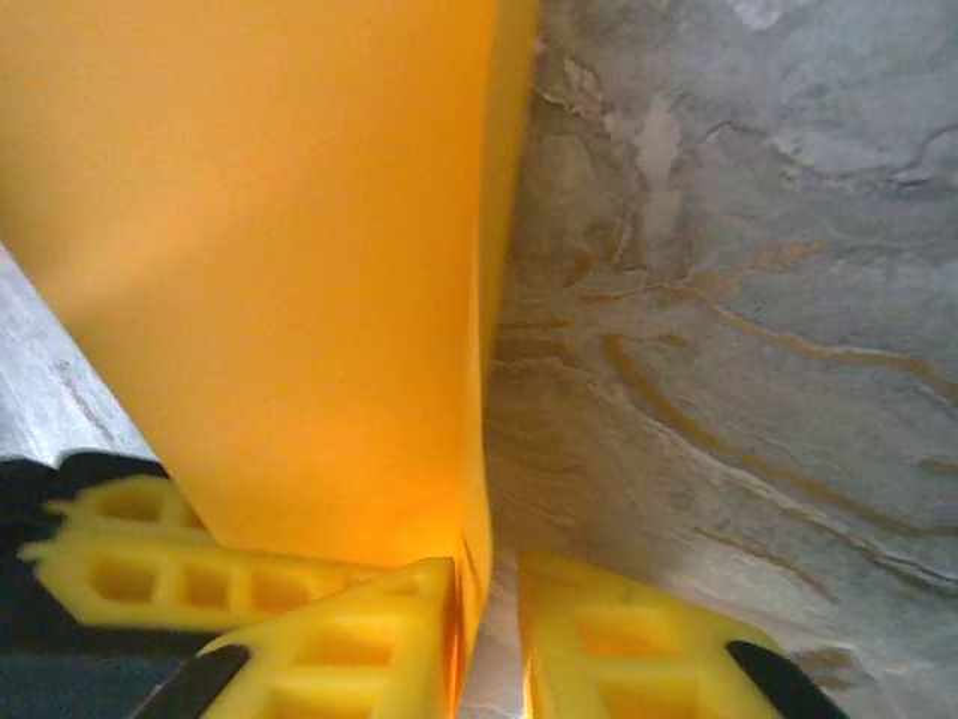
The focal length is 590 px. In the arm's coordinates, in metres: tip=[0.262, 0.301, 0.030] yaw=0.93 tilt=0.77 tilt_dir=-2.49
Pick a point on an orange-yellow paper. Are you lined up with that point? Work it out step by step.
Orange-yellow paper: pixel (258, 193)
Spot straight below the gripper: (537, 547)
Offset right in the image ≈ -0.029 m
Offset up in the image ≈ 0.061 m
Image right, in the arm's axes = (cos(yaw), sin(yaw)) = (cos(0.93), sin(0.93)) = (0.598, 0.802)
Image up, in the arm's axes = (-sin(yaw), cos(yaw)) = (-0.802, 0.598)
Move = offset right × image right + offset up × image up = -0.029 × (0.598, 0.802) + 0.061 × (-0.802, 0.598) = (-0.066, 0.013) m
New position = tip + move = (0.262, 0.301) + (-0.066, 0.013) = (0.196, 0.314) m
Length of the move = √((-0.066)² + 0.013²) = 0.067 m
Lined up (within 0.02 m)? 0.067 ≥ 0.02, so no
